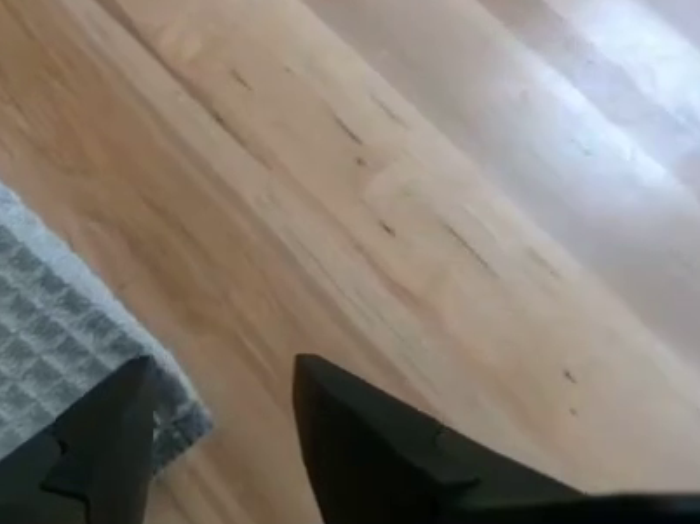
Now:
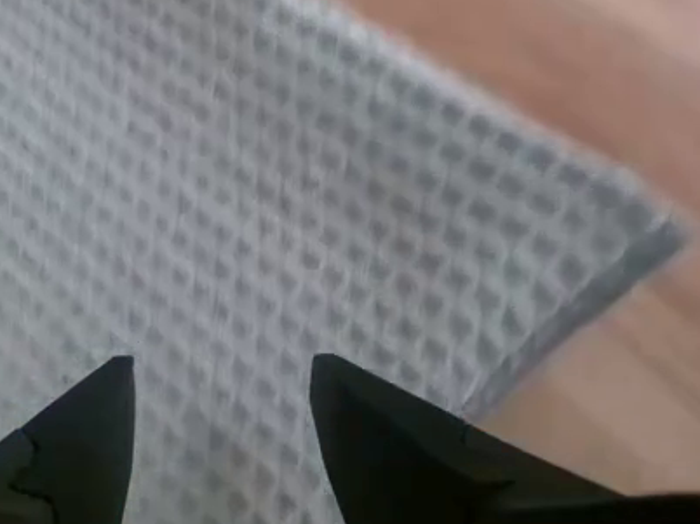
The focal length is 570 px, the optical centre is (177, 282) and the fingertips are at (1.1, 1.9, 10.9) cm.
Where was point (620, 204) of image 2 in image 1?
[161, 380]
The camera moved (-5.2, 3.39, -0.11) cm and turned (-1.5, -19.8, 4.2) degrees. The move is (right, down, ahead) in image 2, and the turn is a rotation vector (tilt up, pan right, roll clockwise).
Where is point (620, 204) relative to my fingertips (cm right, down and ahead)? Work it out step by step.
In image 1: (161, 380)
Lens distortion: small
With the camera's turn undone = (161, 380) rotated by (1.5, 19.8, -4.2) degrees = (371, 363)
Disparity in x = 371 − 620 = -249 px
Pixels from centre = 371 − 177 = 194 px
Depth = (focal length × move right − pixels from centre × move ahead) / disparity = (570 × (-5.2) − 194 × (-0.11)) / (-249) = (-2964 − (-21.34)) / (-249) = -2942.66 / (-249) = 11.8 cm
Right of the camera = (x − centre x) × depth / focal length = (620 − 177) × 11.8 / 570 = 9.2 cm
Down from the camera = (y − centre y) × depth / focal length = (204 − 282) × 11.8 / 570 = -1.6 cm
Offset = (right, down, depth) − fingertips = (9.2, -1.6, 11.8) − (1.1, 1.9, 10.9) = (8.1, -3.5, 0.9) cm
Between the fingers? no
